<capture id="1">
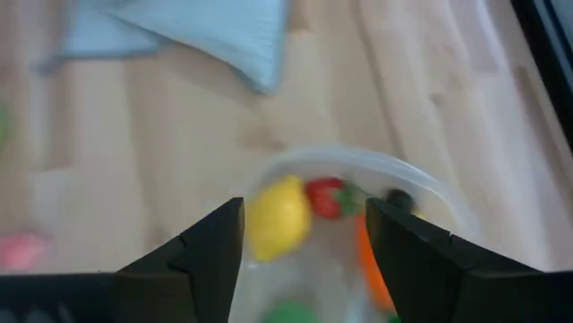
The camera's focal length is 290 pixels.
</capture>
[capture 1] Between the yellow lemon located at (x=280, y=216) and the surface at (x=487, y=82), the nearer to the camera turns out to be the yellow lemon located at (x=280, y=216).
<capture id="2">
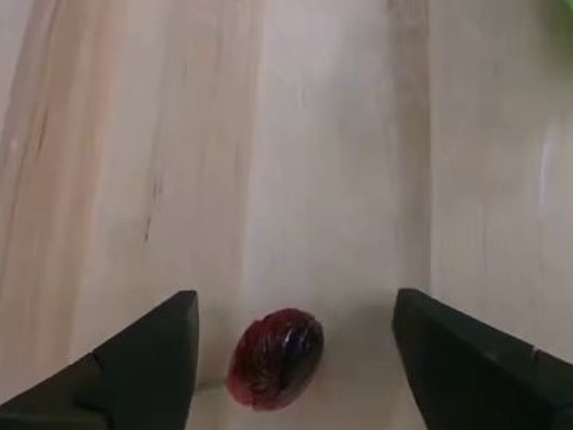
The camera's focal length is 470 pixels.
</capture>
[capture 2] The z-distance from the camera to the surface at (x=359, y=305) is 0.100 m.
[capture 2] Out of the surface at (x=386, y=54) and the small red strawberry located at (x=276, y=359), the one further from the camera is the surface at (x=386, y=54).
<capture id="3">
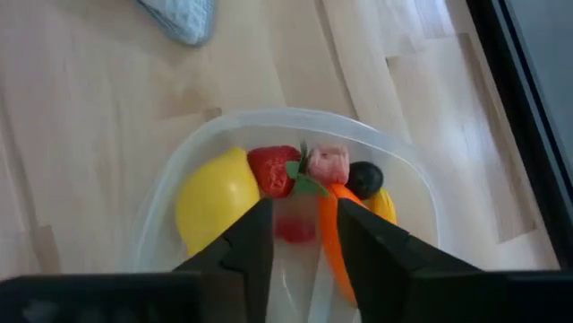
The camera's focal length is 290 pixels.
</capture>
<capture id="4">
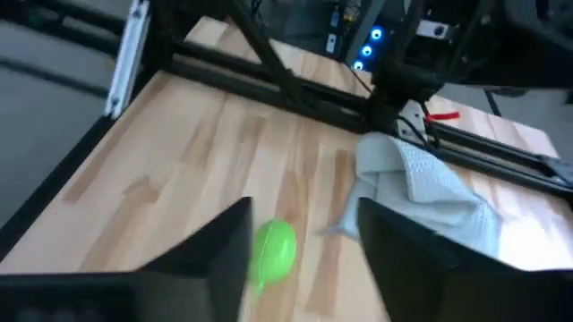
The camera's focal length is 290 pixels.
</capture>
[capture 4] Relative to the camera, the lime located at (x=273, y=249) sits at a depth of 0.288 m.
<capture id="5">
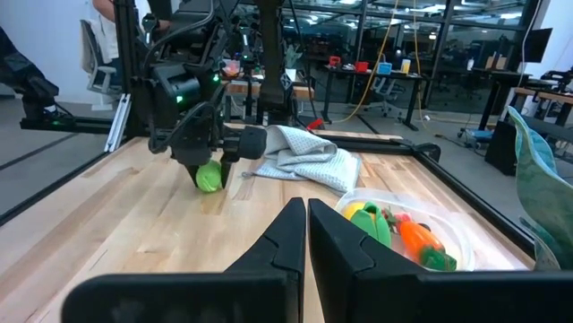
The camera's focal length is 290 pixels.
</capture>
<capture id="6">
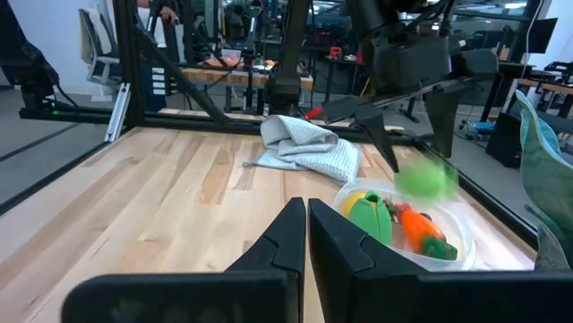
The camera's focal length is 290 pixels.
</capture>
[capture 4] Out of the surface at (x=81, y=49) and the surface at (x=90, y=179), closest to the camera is the surface at (x=90, y=179).
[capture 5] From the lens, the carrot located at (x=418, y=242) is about 0.366 m away.
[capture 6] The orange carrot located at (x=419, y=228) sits 0.370 m from the camera.
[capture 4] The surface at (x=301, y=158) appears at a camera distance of 0.415 m.
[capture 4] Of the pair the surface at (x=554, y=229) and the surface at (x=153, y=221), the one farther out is the surface at (x=554, y=229).
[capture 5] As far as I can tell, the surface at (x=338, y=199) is 0.521 m from the camera.
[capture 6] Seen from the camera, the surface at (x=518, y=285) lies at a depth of 0.036 m.
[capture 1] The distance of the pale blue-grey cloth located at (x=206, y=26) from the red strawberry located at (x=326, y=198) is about 0.170 m.
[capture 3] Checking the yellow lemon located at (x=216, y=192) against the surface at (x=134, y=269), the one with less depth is the yellow lemon located at (x=216, y=192).
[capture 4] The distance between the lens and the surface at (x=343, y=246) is 0.350 m.
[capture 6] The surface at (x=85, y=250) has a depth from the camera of 0.333 m.
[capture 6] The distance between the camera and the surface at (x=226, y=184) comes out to 0.501 m.
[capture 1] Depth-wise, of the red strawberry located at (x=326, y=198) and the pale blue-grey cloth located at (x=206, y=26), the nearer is the red strawberry.
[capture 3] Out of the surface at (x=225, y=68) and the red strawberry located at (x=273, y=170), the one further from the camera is the surface at (x=225, y=68).
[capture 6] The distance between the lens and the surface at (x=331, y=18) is 4.049 m.
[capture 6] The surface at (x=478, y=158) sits 2.961 m from the camera.
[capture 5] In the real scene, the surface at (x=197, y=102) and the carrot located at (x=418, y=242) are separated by 0.338 m, point to point.
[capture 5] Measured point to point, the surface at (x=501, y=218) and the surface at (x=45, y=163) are 2.912 m apart.
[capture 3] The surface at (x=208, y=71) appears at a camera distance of 0.194 m.
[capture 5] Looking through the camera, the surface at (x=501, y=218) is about 0.472 m away.
